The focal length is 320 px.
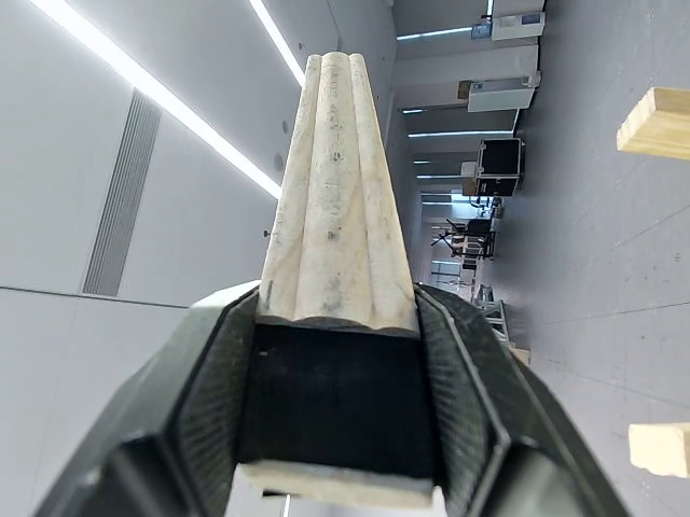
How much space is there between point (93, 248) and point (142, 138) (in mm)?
690

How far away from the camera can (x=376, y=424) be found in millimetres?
77

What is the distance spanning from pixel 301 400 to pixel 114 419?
38 mm

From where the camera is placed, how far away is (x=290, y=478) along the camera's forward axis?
80 mm

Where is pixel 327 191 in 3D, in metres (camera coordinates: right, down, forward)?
(-0.006, -0.029, 0.113)

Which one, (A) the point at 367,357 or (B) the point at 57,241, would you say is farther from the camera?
(B) the point at 57,241

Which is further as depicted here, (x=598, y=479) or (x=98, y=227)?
(x=98, y=227)

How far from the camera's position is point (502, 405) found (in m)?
0.07

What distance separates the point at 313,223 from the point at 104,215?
204.4cm

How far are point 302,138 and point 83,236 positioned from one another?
6.393 feet

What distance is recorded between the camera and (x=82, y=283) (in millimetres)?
1621

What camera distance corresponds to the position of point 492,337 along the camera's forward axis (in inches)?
2.86

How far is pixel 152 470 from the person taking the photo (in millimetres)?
64

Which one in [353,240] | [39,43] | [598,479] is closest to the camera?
[598,479]

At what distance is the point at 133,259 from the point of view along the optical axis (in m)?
1.87

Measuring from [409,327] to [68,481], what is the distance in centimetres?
7.7

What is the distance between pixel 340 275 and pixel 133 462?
0.201ft

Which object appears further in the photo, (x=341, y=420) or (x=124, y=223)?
(x=124, y=223)

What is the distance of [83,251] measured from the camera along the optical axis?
162.1 centimetres

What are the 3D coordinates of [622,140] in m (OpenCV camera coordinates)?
(0.170, -0.082, 0.199)

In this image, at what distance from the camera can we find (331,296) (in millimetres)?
90

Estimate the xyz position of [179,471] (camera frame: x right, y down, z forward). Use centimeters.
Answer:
(-3.4, 4.1, 6.8)

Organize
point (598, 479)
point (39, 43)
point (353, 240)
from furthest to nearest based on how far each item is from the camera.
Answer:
1. point (39, 43)
2. point (353, 240)
3. point (598, 479)
